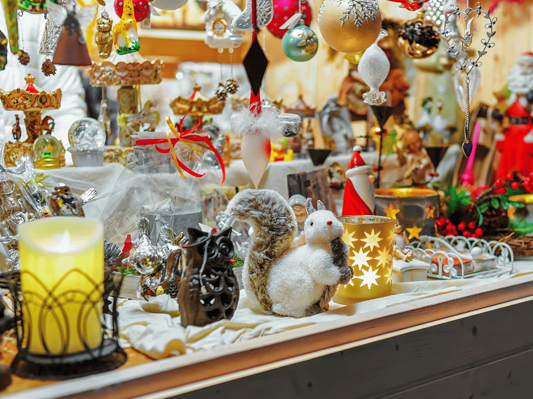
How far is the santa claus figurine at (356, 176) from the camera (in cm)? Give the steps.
Endpoints: (358, 145), (358, 214)
Actual size ≈ 15.2 cm
Apparent size = 214 - 145 = 69 px
Focal length ≈ 510 px
Depth = focal length × actual size / apparent size = 510 × 15.2 / 69 = 112.3 cm
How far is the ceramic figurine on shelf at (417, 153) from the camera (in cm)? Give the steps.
Endpoints: (411, 129), (412, 184)
Actual size ≈ 21.7 cm
Apparent size = √((412 - 411)² + (184 - 129)²) = 55 px
Depth = focal length × actual size / apparent size = 510 × 21.7 / 55 = 201.2 cm
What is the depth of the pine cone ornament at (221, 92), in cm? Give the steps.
Endpoints: (220, 82), (221, 100)
Actual size ≈ 6.5 cm
Apparent size = √((221 - 220)² + (100 - 82)²) = 18 px
Depth = focal length × actual size / apparent size = 510 × 6.5 / 18 = 184.2 cm
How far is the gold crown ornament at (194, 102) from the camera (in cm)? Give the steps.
Endpoints: (170, 102), (225, 105)
Actual size ≈ 18.6 cm
Apparent size = √((225 - 170)² + (105 - 102)²) = 55 px
Depth = focal length × actual size / apparent size = 510 × 18.6 / 55 = 172.5 cm
